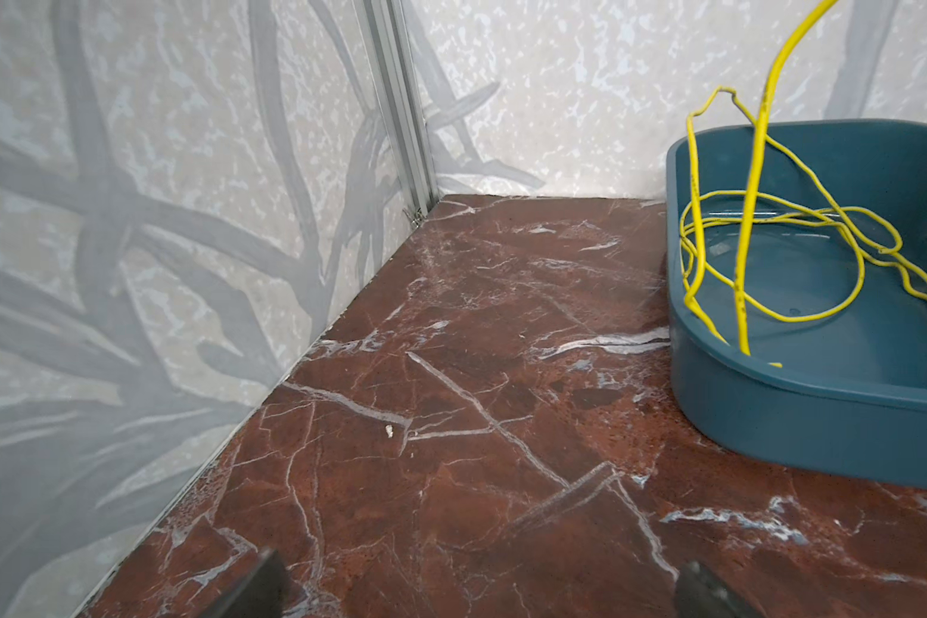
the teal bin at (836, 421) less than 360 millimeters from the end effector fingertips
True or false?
True
